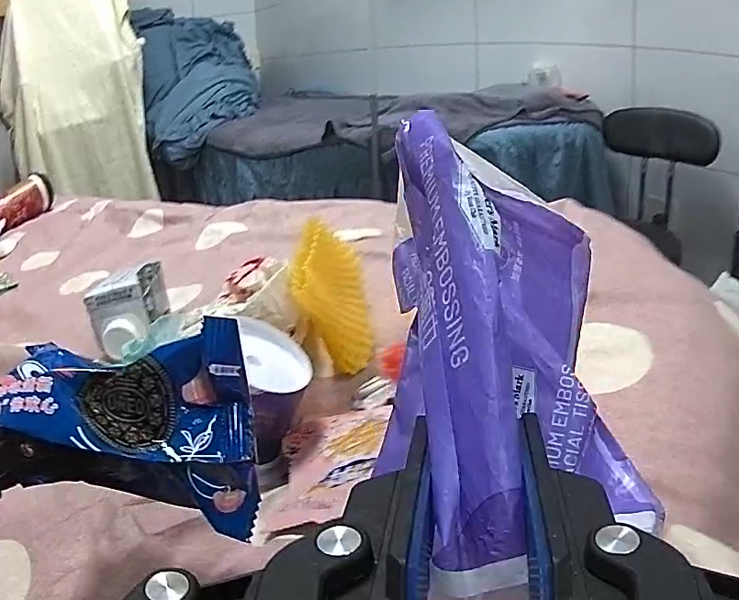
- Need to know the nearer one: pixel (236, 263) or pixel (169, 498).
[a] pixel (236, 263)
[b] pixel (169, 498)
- [b]
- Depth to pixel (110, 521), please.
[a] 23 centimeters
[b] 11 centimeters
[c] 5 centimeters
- [a]
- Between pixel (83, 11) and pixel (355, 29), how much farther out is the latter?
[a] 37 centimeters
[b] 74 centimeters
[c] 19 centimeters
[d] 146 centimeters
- [b]
